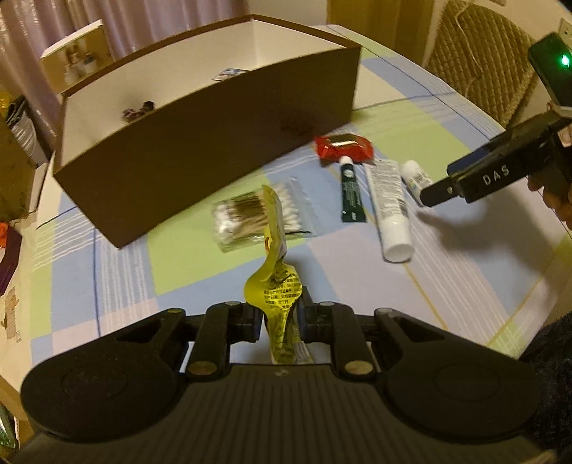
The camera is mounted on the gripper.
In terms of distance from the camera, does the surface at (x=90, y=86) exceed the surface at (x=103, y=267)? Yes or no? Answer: Yes.
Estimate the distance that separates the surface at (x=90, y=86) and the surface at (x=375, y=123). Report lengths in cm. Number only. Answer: 42.8
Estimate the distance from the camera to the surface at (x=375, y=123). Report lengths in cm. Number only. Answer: 34.2
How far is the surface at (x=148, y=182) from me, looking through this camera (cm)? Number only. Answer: 21.8
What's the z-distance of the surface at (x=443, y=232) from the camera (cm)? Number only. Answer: 23.7
